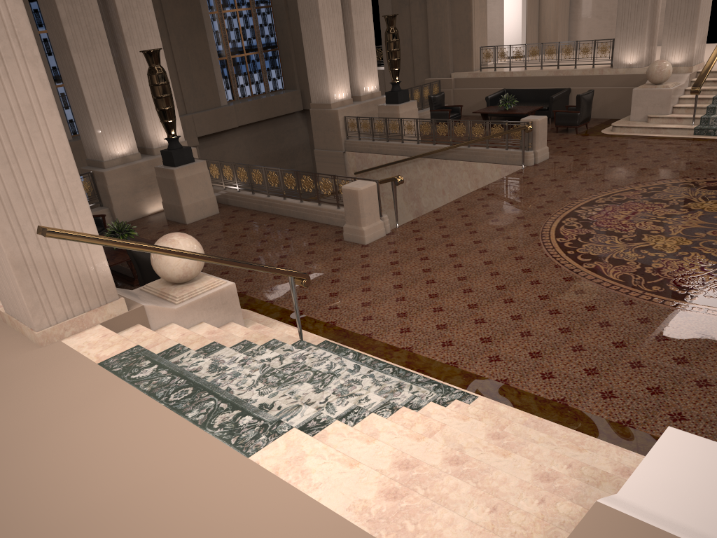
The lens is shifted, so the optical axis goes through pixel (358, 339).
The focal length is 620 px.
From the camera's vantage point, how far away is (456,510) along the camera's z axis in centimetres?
299

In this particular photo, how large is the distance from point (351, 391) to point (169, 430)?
4.49ft

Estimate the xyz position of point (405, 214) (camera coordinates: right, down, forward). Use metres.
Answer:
(1.10, -2.94, 14.40)

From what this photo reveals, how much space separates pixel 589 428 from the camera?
15.5 ft

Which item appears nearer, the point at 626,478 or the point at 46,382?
the point at 626,478

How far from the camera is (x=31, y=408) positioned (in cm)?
401

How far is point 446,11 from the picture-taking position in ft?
55.1

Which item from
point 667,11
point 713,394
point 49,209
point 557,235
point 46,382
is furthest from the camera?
point 667,11

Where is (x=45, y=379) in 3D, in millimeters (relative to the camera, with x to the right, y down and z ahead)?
(-2206, 278, 4343)

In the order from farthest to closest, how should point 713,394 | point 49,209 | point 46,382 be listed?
1. point 713,394
2. point 49,209
3. point 46,382

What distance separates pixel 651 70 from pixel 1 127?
1295cm

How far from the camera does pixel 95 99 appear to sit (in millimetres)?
10776

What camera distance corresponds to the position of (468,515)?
2951 millimetres

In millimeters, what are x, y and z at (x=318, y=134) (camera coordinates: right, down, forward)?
(-997, -5073, 15274)

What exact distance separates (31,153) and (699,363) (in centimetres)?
558

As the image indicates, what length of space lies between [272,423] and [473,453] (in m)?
1.22

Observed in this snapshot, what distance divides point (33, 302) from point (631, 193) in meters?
8.58

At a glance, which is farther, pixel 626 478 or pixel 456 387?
pixel 456 387

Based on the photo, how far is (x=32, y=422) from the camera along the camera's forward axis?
3.86 metres

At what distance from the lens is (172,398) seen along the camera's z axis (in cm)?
392

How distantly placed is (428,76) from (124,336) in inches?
617

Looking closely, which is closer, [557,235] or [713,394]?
[713,394]

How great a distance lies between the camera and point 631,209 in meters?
8.97
